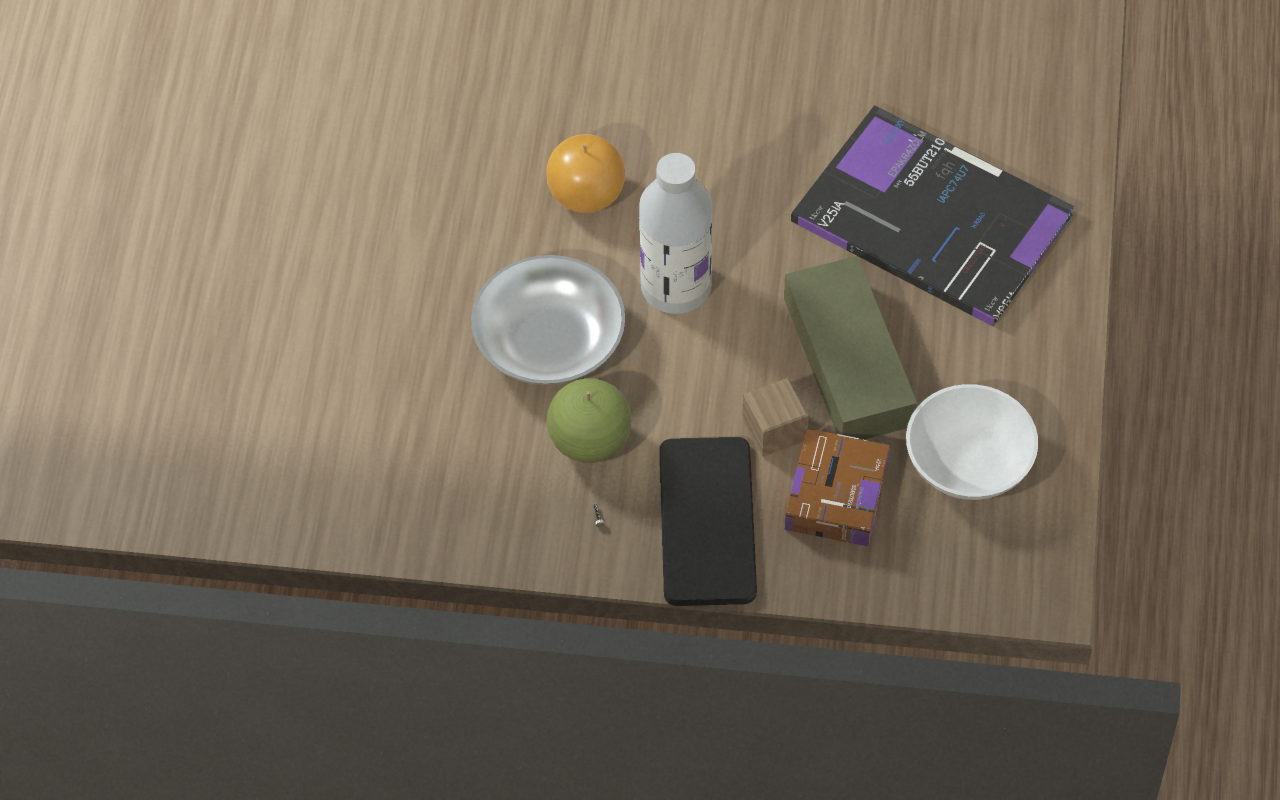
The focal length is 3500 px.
Does the bottle near column 676, row 237 sit beyond the 4 m mark from the camera?
no
Does the book near column 933, row 215 sit beyond the 6.7 m mark from the camera?
no
Does the spot at pixel column 343, row 63 sit beyond the 7 m mark from the camera?
no
Does the bowl near column 548, row 319 sit beyond the 6 m mark from the camera?
no
Does the cube near column 775, row 417 sit beyond the 5.9 m mark from the camera?
no
Does the spot at pixel column 969, row 210 sit beyond the 1 m mark from the camera?
yes
Camera distance of the spot at pixel column 945, row 241 in metres?
2.86
Give the depth of the spot at pixel column 888, row 417 relative to the camera. Measure in metres.
2.76
